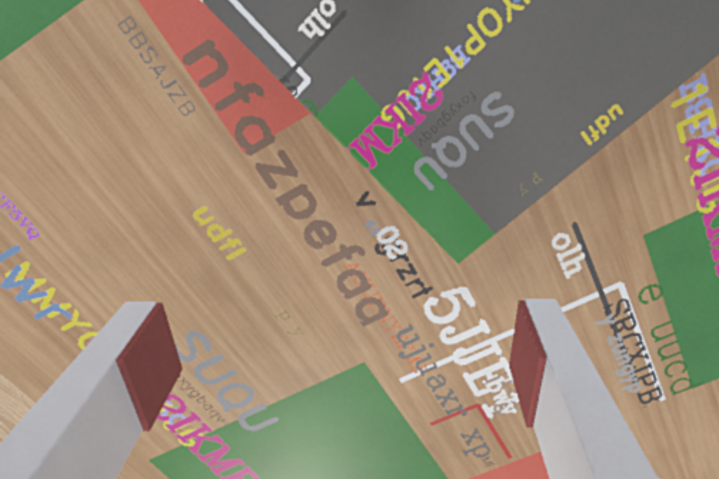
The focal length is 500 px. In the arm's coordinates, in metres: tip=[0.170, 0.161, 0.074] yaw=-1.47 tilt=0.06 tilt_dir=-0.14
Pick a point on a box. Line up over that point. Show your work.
Box: pixel (486, 20)
Where the gripper would land: (359, 217)
Gap right in the picture ≈ 0.034 m
Gap up in the picture ≈ 0.063 m
Picture right, in the arm's axes = (cos(yaw), sin(yaw)) = (cos(-1.47), sin(-1.47)) = (0.101, -0.995)
Picture up, in the arm's axes = (-sin(yaw), cos(yaw)) = (0.995, 0.101)
Move = gap right × picture right + gap up × picture up = 0.034 × (0.101, -0.995) + 0.063 × (0.995, 0.101) = (0.066, -0.027) m
Goal = tip + move = (0.170, 0.161) + (0.066, -0.027) = (0.236, 0.134) m
Length of the move = √(0.066² + (-0.027)²) = 0.071 m
Lined up before moving (within 0.02 m)? 0.071 ≥ 0.02, so no
